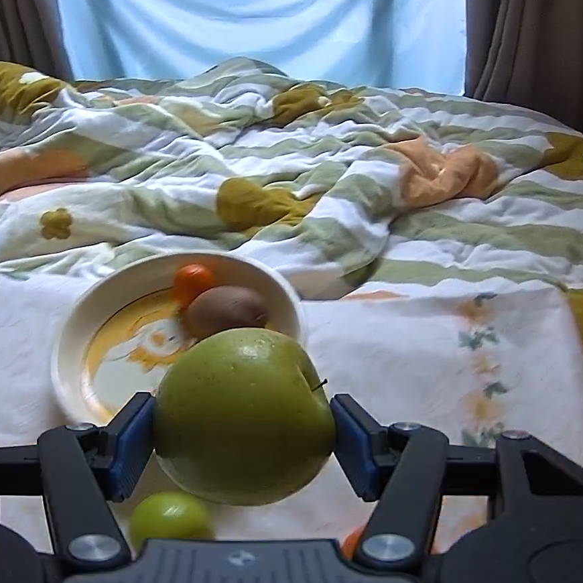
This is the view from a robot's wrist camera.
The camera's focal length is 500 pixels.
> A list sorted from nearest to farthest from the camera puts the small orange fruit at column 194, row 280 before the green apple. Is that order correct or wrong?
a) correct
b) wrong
b
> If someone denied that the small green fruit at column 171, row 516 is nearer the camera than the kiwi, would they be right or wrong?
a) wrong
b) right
a
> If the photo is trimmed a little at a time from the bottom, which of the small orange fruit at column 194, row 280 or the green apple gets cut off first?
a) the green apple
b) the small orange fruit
a
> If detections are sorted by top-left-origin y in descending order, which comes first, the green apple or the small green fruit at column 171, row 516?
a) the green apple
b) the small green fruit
b
